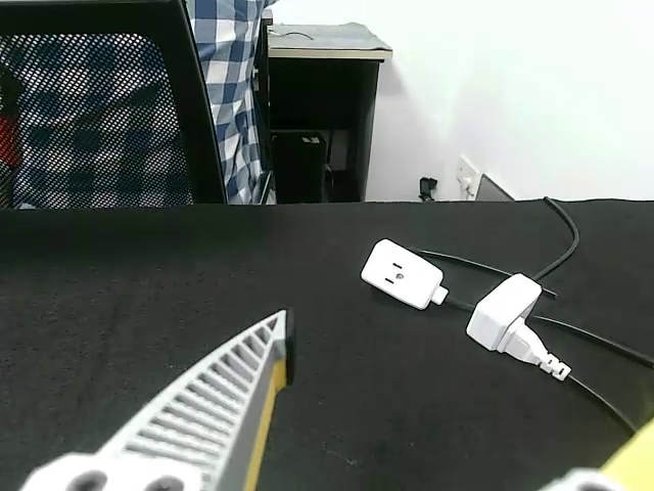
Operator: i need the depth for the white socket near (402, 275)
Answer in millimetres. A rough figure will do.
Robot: 283 mm.
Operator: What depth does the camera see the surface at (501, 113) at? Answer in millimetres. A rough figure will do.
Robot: 1129 mm.
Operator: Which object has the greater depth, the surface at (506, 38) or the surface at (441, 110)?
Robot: The surface at (441, 110).
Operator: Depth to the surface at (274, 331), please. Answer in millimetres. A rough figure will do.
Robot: 119 mm.
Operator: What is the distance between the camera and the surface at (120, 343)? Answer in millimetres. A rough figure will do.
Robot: 250 mm.
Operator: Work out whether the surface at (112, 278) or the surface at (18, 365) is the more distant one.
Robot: The surface at (112, 278).
